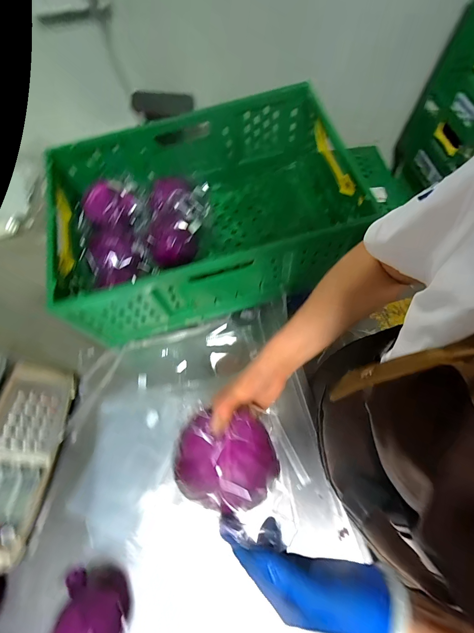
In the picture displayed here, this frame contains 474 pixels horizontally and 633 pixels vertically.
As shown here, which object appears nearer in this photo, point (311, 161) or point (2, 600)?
point (2, 600)

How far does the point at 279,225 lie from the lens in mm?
782

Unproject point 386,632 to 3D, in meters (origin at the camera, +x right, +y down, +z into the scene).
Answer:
(0.127, 0.268, 0.253)

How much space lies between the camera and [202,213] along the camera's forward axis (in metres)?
0.728

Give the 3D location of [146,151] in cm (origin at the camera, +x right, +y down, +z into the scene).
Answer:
(-20.9, -37.8, 68.5)

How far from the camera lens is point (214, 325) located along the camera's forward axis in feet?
2.300

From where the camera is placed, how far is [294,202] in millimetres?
786

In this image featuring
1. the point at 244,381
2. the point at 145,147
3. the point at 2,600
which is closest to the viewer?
the point at 244,381

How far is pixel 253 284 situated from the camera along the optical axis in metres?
0.615

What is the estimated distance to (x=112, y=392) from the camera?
64.4cm

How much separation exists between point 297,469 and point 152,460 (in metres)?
0.289

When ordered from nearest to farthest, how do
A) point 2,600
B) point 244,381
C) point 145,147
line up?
point 244,381 → point 2,600 → point 145,147

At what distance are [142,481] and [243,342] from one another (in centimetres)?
34.0

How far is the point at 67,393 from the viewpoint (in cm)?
62.1

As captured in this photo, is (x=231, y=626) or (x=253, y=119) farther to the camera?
(x=253, y=119)

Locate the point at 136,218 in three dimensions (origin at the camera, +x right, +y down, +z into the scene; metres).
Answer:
(-0.237, -0.233, 0.707)

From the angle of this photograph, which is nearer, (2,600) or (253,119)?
(2,600)

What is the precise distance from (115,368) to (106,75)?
0.743m

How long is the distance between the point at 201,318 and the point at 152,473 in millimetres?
327

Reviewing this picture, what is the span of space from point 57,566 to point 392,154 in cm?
190.9

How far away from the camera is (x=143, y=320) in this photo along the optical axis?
61.3 cm

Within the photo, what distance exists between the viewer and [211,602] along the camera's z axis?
0.545 metres

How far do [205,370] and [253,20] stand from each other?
1267 millimetres
